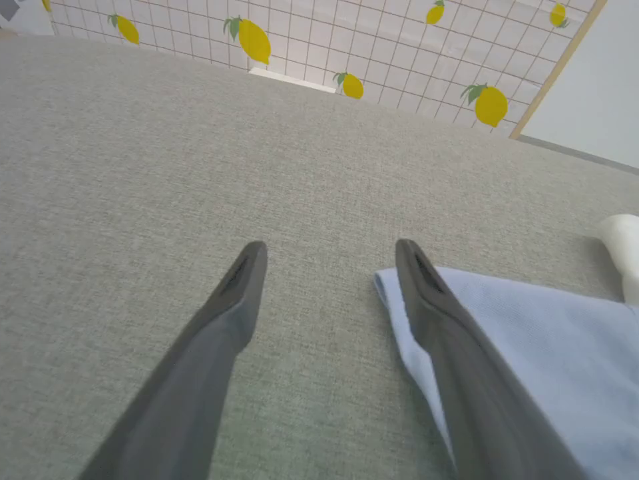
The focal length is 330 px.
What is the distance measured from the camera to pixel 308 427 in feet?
0.42

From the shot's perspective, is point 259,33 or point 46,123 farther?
point 259,33

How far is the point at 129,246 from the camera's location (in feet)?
0.53

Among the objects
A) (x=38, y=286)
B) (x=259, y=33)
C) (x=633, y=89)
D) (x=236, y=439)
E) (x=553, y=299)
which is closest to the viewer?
(x=236, y=439)

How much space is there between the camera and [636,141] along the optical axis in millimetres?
867

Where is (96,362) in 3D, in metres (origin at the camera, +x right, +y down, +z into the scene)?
(-0.088, 0.048, 0.129)

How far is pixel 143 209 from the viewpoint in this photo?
0.18m

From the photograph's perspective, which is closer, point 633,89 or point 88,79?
point 88,79

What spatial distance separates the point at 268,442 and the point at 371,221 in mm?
126

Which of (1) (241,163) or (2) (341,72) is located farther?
(2) (341,72)

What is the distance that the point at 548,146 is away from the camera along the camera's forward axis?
0.93 m

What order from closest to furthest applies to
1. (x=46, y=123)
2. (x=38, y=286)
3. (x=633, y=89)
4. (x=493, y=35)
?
(x=38, y=286) → (x=46, y=123) → (x=493, y=35) → (x=633, y=89)

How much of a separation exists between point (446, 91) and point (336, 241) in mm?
677

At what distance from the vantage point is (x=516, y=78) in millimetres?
662

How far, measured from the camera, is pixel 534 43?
0.61 meters

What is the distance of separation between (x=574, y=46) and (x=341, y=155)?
0.67 m

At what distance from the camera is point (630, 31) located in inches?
27.19

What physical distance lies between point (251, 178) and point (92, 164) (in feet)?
0.31

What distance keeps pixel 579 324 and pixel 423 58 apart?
0.67 m

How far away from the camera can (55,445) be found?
0.365 ft

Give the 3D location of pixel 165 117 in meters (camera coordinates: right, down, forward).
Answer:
(-0.113, -0.090, 0.236)

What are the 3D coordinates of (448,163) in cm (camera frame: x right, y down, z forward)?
(10.1, -6.0, 25.7)

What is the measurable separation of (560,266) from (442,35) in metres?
0.61
